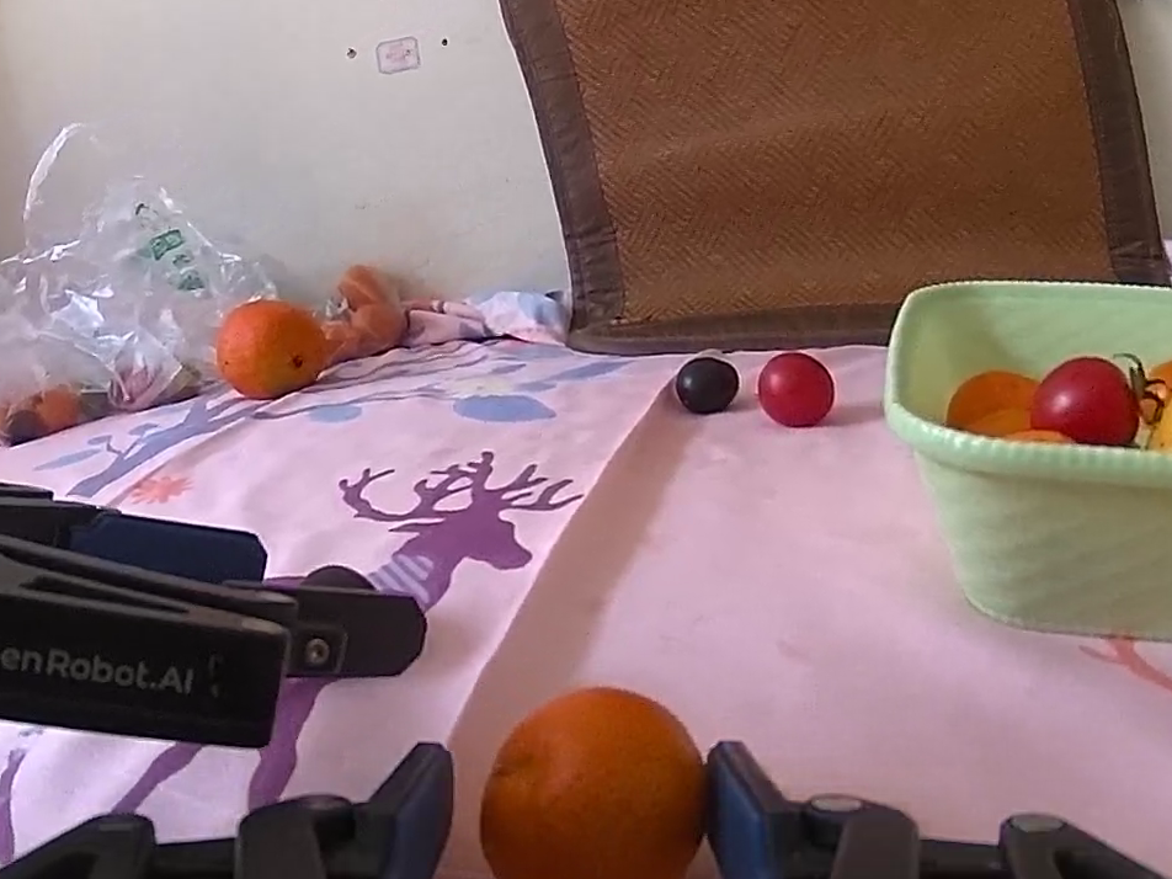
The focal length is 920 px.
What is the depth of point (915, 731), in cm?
18.1
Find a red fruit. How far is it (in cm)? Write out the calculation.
Position in the image: (795, 392)
Endpoints: (757, 390), (834, 390)
Span in pixels = 834 - 757 = 77 px
Real span ≈ 3.0 cm
Depth = focal length * real span / span in pixels = 920 * 3.0 / 77 = 35.8 cm
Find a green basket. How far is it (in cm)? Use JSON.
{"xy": [1063, 537], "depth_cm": 18.0}
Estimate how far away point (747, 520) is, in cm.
27.9
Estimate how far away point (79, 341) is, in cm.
58.1
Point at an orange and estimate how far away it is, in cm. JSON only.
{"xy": [591, 820], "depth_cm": 12.4}
